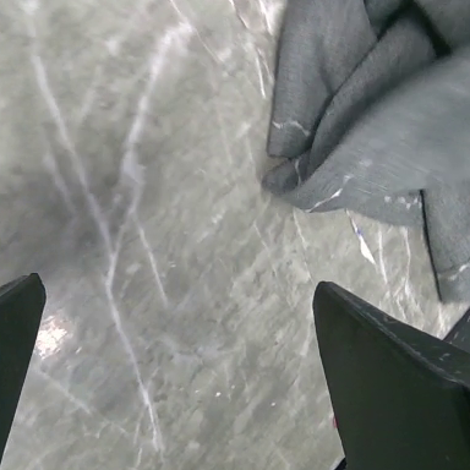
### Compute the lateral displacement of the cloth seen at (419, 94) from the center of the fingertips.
right 142 millimetres

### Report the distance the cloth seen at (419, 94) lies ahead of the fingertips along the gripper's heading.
176 millimetres

